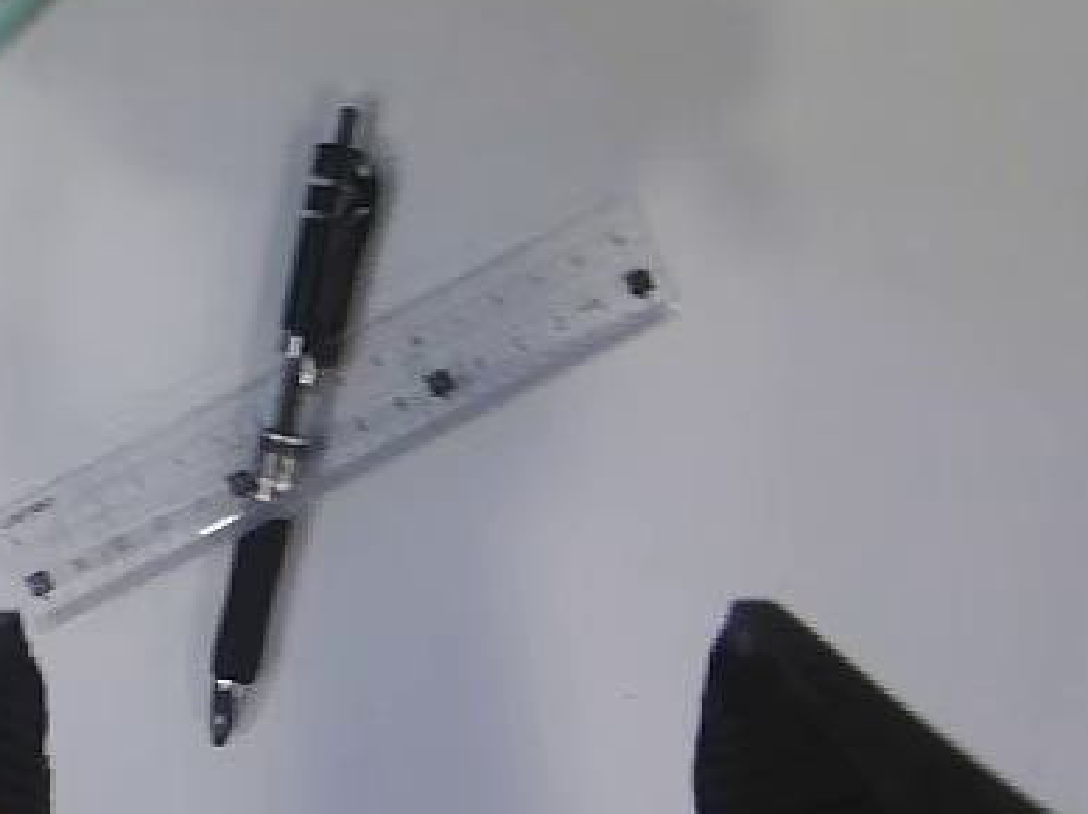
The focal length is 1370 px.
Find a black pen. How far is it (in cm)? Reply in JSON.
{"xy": [342, 188], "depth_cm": 30.2}
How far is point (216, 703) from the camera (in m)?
0.314
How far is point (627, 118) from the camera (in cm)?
30.3
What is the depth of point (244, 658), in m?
0.311
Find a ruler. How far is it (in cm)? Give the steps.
Position in the image: (583, 286)
Edge pixels: (14, 577), (652, 253)
Size in pixels = √((652 − 14)² + (577 − 253)²) = 716 px
True size ≈ 15.9 cm
Distance from the camera = focal length × true size ÷ size in pixels = 1370 × 15.9 ÷ 716 = 30.4 cm
